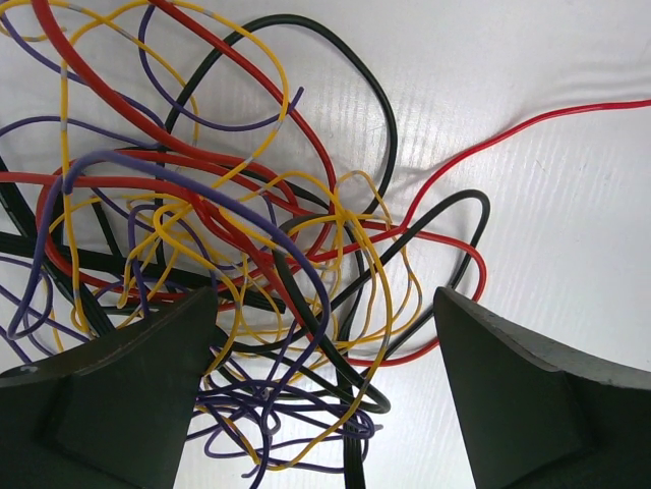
Depth comparison between the spot at (158, 83) and the spot at (535, 346): which is farther? -> the spot at (158, 83)
What depth would a depth sensor at the camera report for the spot at (512, 394)? -> 8.7 centimetres
Estimate depth: the spot at (301, 325). -> 18.7 centimetres
Quick one: the spot at (541, 311) nearer the lens than the spot at (53, 116)? -> no
For this image, determine the depth of the spot at (353, 116). -> 16.9 centimetres
